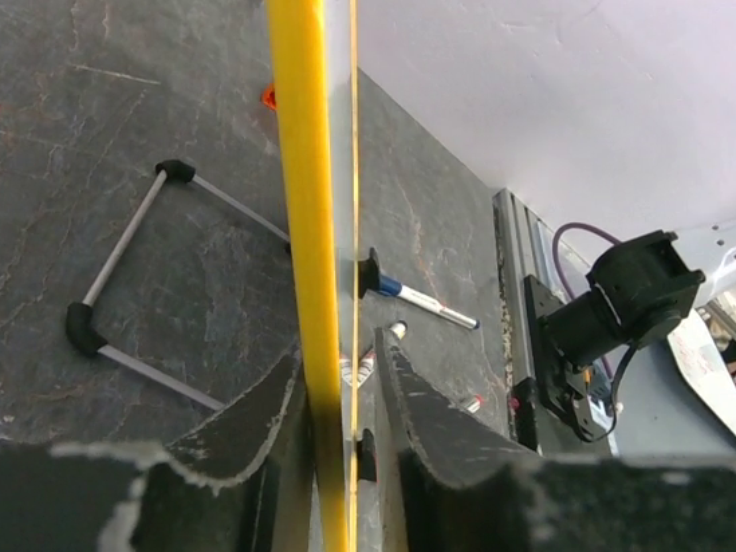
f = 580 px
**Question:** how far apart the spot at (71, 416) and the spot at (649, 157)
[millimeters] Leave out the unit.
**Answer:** 792

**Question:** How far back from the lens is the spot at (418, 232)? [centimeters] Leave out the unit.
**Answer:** 56.3

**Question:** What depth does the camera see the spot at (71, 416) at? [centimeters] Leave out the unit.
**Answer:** 23.6

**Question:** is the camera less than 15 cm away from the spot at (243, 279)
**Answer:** No.

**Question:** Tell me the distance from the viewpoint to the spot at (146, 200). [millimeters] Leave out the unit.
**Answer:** 333

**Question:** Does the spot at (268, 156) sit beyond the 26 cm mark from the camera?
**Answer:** Yes.

